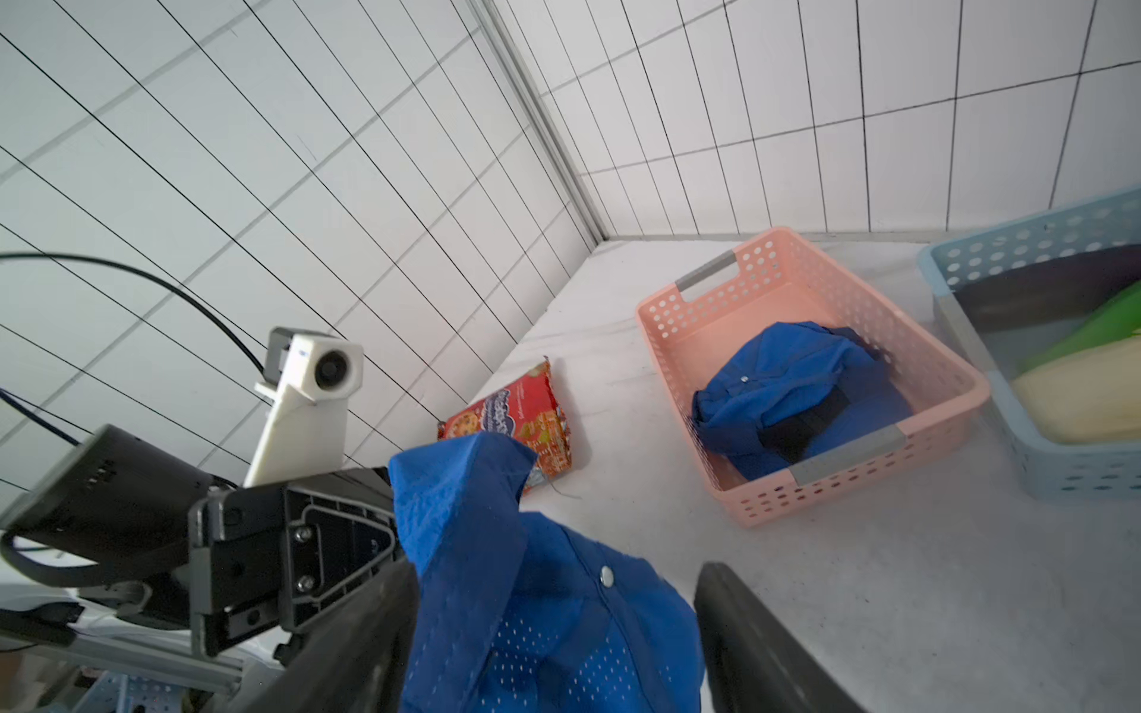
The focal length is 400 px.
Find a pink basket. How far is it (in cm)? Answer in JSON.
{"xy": [790, 283], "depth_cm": 53.6}
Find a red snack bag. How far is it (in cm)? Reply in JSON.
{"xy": [520, 412], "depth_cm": 62.0}
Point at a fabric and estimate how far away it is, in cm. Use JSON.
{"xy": [802, 392], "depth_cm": 37.1}
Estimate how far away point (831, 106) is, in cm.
48.3
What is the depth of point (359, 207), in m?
0.635
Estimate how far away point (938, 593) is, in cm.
29.4
